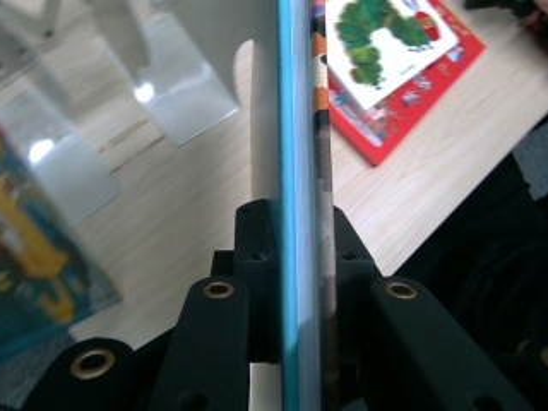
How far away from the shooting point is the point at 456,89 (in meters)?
0.48

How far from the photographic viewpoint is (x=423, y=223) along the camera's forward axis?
42.9cm

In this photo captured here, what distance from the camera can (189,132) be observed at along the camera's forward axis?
1.245 ft

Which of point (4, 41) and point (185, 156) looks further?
point (185, 156)

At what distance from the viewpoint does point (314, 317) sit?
2.78 inches

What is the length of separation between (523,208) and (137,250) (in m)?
0.57

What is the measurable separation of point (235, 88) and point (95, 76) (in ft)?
0.47

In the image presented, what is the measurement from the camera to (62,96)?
0.35 meters

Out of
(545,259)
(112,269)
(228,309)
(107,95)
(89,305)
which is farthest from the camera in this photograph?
(545,259)

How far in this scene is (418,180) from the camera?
439 millimetres

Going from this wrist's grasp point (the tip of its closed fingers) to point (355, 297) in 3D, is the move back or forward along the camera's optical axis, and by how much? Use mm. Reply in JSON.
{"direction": "back", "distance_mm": 35}

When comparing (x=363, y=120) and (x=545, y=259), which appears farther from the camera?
(x=545, y=259)

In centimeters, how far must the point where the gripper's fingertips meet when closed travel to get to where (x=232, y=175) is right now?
27.5

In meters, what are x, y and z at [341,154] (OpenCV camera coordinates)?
(0.075, -0.056, 0.420)

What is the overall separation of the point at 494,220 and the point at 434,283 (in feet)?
0.48

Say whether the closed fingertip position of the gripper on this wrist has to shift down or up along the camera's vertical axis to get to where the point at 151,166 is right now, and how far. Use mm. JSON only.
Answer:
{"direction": "up", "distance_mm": 46}

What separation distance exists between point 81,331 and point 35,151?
0.17 meters

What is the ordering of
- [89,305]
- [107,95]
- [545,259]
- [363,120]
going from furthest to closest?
[545,259] → [363,120] → [107,95] → [89,305]

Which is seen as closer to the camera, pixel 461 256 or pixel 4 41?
pixel 4 41

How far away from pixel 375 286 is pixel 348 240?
15mm

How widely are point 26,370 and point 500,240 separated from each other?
3.368 feet

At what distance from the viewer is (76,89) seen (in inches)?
14.11

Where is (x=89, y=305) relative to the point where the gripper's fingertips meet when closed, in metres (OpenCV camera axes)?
(-0.138, 0.066, 0.149)

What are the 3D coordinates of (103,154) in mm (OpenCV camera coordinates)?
(-166, -49, 352)

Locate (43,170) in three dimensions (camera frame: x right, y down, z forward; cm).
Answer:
(-21.6, -3.3, 33.4)

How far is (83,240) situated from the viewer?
33.2 cm

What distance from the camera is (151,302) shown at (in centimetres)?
33.7
